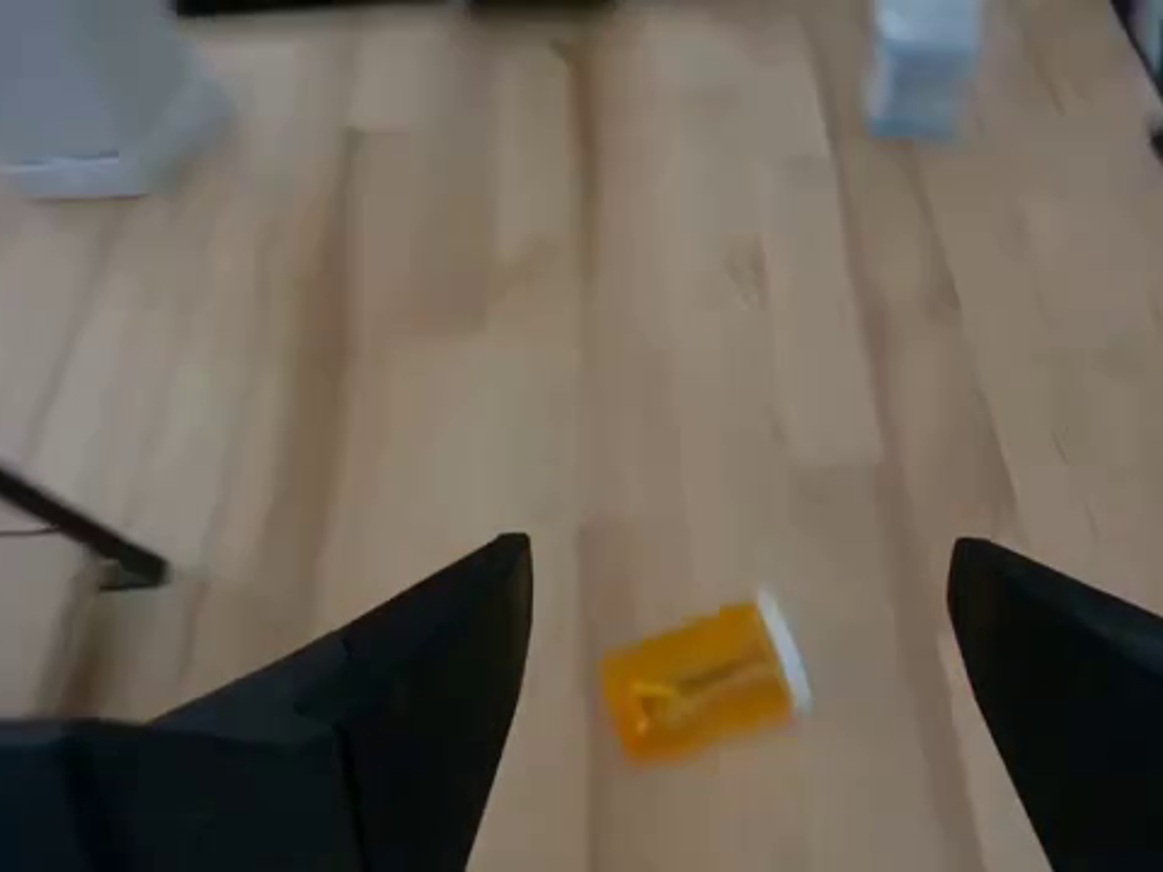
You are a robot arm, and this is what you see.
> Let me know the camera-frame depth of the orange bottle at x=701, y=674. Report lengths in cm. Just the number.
27.1
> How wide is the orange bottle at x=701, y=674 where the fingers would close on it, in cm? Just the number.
4.3
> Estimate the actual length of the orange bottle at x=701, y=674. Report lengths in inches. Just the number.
2.8
